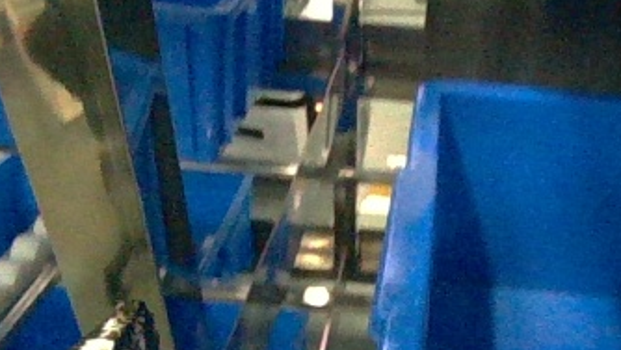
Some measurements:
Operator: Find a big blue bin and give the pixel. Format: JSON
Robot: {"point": [422, 302]}
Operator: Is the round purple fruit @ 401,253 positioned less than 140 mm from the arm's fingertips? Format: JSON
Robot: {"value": null}
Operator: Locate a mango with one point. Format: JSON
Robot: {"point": null}
